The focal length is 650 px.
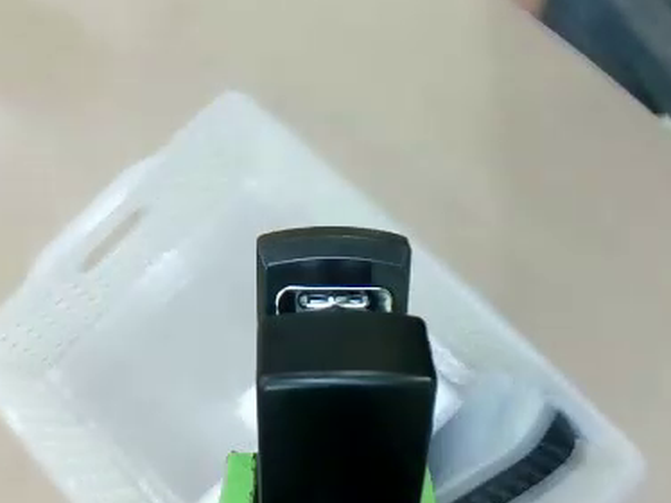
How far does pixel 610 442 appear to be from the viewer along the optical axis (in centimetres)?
28.9

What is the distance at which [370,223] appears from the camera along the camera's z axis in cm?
33.8

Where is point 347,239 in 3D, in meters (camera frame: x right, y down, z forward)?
(0.002, -0.002, 0.123)

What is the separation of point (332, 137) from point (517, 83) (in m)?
0.14

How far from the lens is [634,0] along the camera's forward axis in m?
0.41

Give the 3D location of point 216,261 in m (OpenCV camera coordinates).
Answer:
(-0.074, 0.006, 0.397)

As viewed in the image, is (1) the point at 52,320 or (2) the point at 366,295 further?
(1) the point at 52,320

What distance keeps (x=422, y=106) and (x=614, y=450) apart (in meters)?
0.25

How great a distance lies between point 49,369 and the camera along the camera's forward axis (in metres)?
0.37

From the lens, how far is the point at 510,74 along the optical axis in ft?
1.44

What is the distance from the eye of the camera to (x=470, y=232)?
1.314 feet

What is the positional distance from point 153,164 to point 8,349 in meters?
0.13

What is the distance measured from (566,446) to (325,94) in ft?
0.91

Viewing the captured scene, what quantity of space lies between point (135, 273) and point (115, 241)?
0.04 metres

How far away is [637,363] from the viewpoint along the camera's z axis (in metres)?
0.37

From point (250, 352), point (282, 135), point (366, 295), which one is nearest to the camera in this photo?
point (366, 295)

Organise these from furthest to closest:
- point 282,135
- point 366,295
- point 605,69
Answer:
point 605,69, point 282,135, point 366,295

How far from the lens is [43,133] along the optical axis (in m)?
0.43

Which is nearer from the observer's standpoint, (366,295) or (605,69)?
(366,295)

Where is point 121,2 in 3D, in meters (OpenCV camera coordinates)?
(-0.166, -0.199, 0.471)

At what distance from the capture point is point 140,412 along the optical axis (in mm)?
367

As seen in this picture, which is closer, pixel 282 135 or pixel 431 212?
pixel 282 135

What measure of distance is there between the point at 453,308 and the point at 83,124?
0.29 metres
